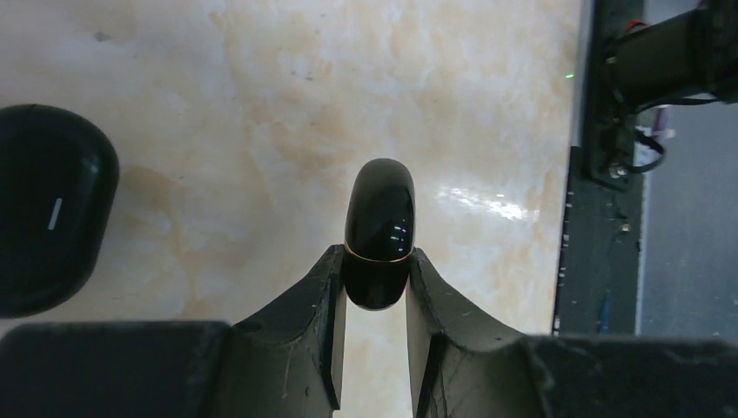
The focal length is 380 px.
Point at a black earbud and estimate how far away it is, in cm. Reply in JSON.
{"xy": [380, 218], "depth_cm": 11.6}
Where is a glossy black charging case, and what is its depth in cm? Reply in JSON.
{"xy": [57, 152], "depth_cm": 11.6}
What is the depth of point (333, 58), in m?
0.192
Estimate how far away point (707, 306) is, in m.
0.432
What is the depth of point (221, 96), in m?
0.163
